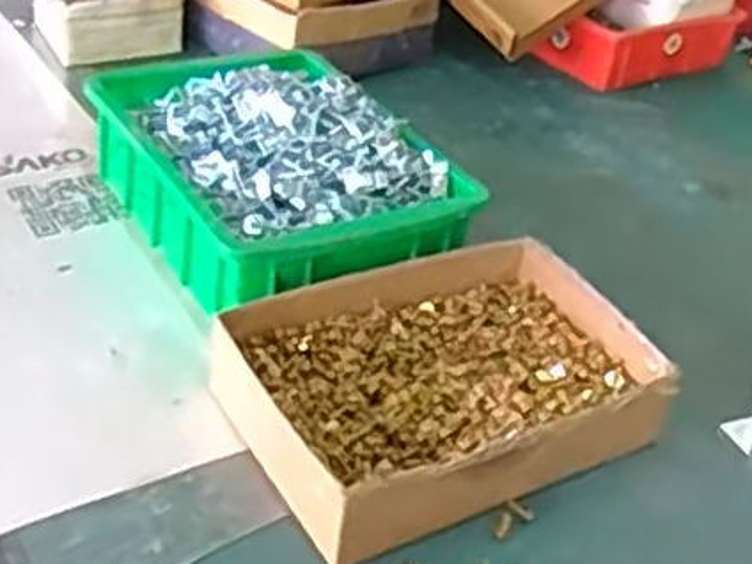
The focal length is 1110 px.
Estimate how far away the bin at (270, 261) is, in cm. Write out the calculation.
Opposite edges: (107, 188), (487, 191)
Actual span ~ 24.5 cm
Span in the image = sqrt((487 - 107)**2 + (191 - 188)**2) = 380 px
Depth = focal length * actual span / span in the image = 1110 * 24.5 / 380 = 71.6 cm
